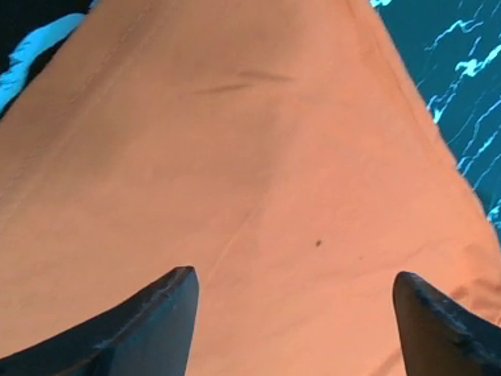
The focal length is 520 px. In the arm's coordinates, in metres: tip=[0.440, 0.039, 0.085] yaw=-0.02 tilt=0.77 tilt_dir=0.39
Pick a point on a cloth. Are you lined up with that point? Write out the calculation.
Cloth: at (230, 123)
Going straight down, the gripper lands at: (170, 186)
Offset right in the image ≈ 0.029 m
Offset up in the image ≈ 0.018 m
Image right, in the arm's axes = (cos(yaw), sin(yaw)) = (cos(-0.02), sin(-0.02)) = (1.000, -0.020)
Image up, in the arm's axes = (-sin(yaw), cos(yaw)) = (0.020, 1.000)
Move = offset right × image right + offset up × image up = 0.029 × (1.000, -0.020) + 0.018 × (0.020, 1.000) = (0.029, 0.017) m
New position = tip + move = (0.440, 0.039) + (0.029, 0.017) = (0.469, 0.056) m
Length of the move = √(0.029² + 0.017²) = 0.034 m
Lined up (within 0.02 m)? 0.034 ≥ 0.02, so no
